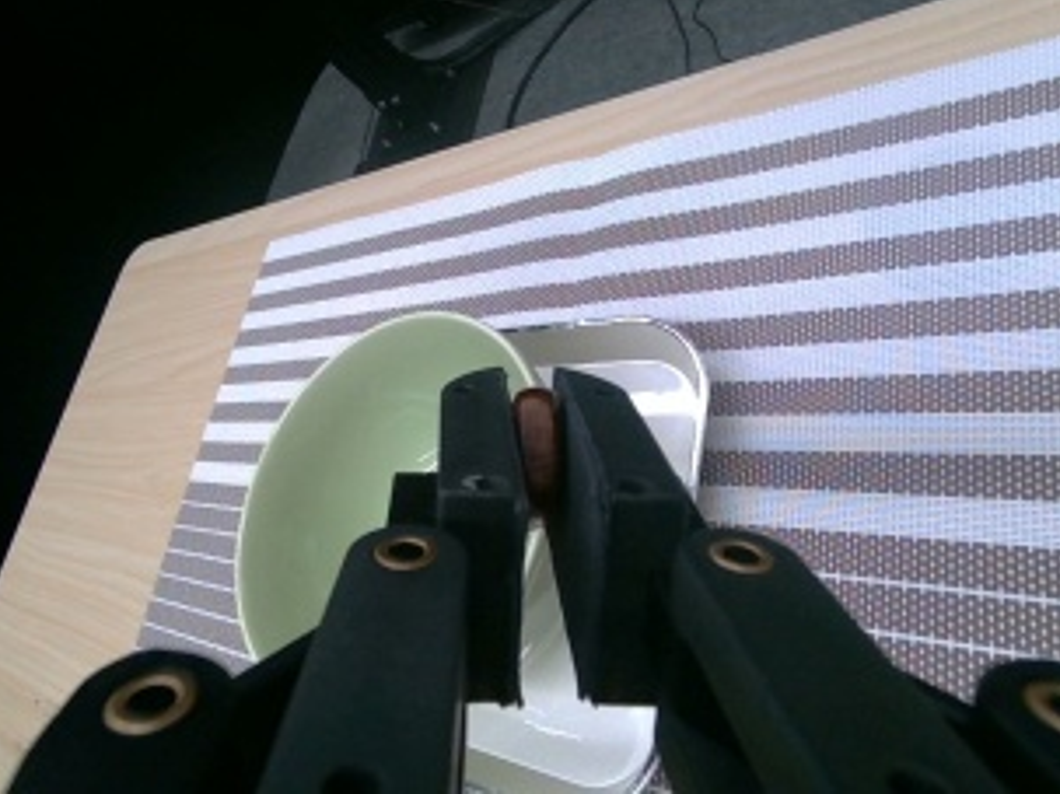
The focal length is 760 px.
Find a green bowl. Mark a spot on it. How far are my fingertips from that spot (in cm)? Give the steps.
Where the fingertips would meet: pixel (510, 418), depth ≈ 11.2 cm
Green bowl: pixel (362, 421), depth ≈ 27.2 cm
Forward = object depth - fingertip depth = 27.2 - 11.2 = 16.0 cm
Right of the fingertips ≈ -4.0 cm
Down from the fingertips ≈ 1.0 cm
Straight-line distance = √(forward² + right² + down²) = √(16.0² + (-4.0)² + 1.0²) = 16.5 cm
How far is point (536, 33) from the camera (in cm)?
152.1
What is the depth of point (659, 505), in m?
0.074
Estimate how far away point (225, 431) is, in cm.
41.7
